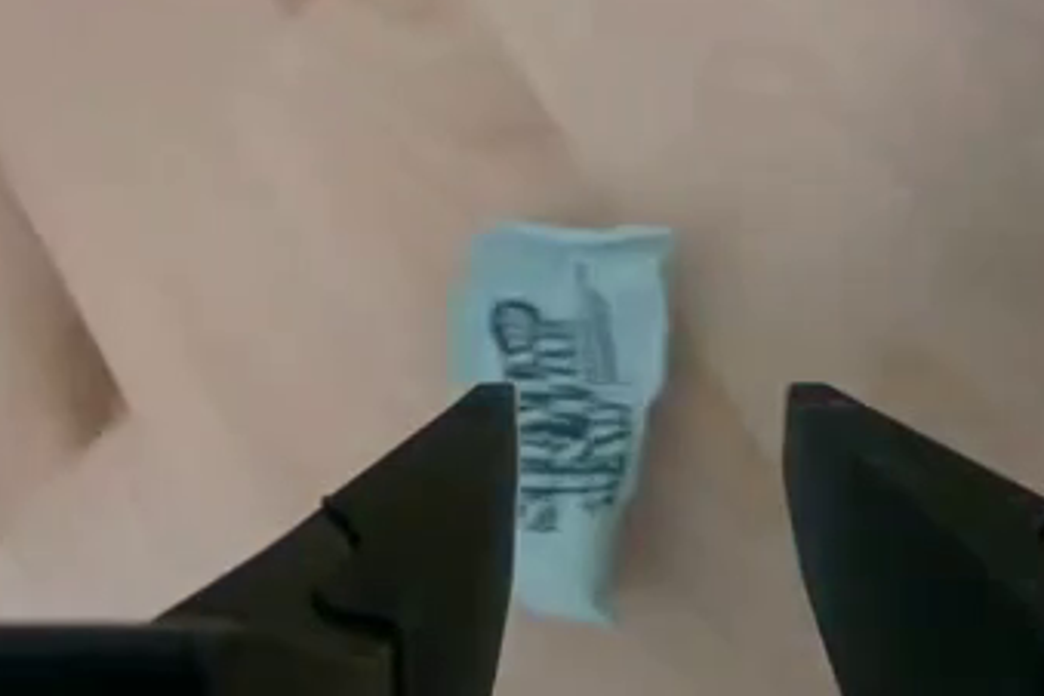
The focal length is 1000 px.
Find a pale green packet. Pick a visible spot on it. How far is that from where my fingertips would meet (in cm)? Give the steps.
Where the fingertips would meet: at (647, 420), depth ≈ 10.9 cm
Pale green packet: at (562, 297), depth ≈ 13.4 cm
Ahead = object depth − fingertip depth = 13.4 − 10.9 = 2.5 cm
Right of the fingertips ≈ -0.9 cm
Down from the fingertips ≈ -1.2 cm
Total distance = √(ahead² + right² + down²) = √(2.5² + (-0.9)² + (-1.2)²) = 2.9 cm
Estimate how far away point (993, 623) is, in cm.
6.5
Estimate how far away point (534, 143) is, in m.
0.141
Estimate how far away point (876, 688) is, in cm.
8.3
